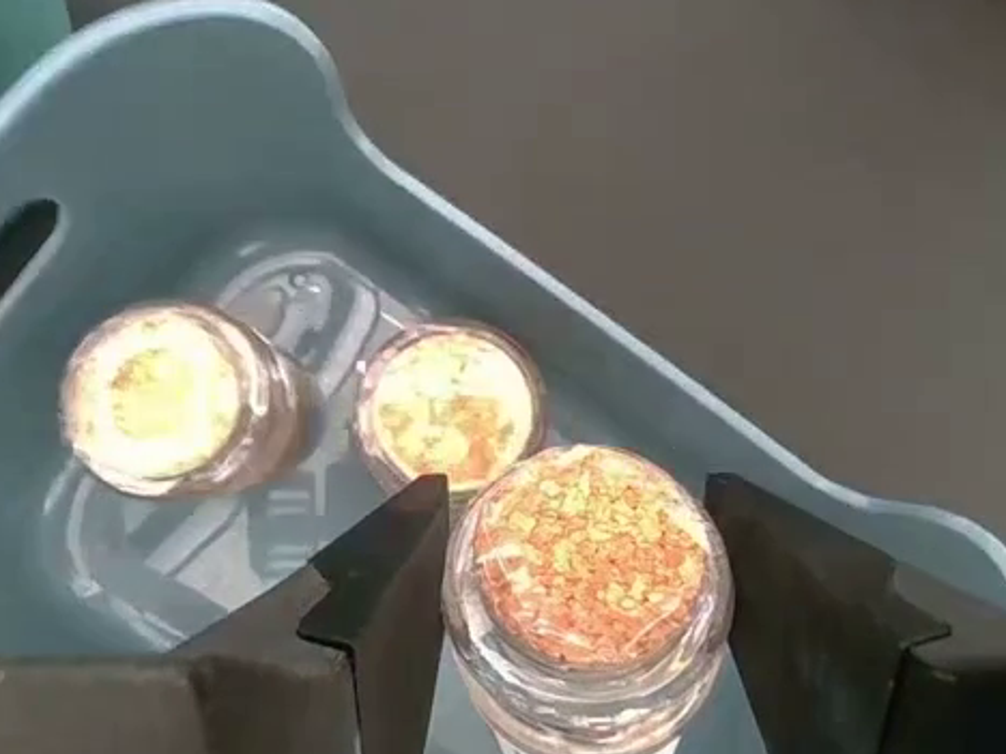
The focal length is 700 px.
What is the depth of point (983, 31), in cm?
22.2
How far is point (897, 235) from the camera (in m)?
0.215
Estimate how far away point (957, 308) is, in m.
0.217
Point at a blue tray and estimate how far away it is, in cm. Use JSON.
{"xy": [170, 170], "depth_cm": 13.8}
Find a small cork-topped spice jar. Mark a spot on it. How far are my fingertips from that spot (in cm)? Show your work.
Where the fingertips would meet: pixel (573, 516), depth: about 11.0 cm
Small cork-topped spice jar: pixel (585, 593), depth: about 8.4 cm
Forward = object depth - fingertip depth = 8.4 - 11.0 = -2.6 cm
Right of the fingertips: about -0.1 cm
Down from the fingertips: about 0.5 cm
Straight-line distance = sqrt(forward^2 + right^2 + down^2) = sqrt((-2.6)^2 + (-0.1)^2 + 0.5^2) = 2.6 cm
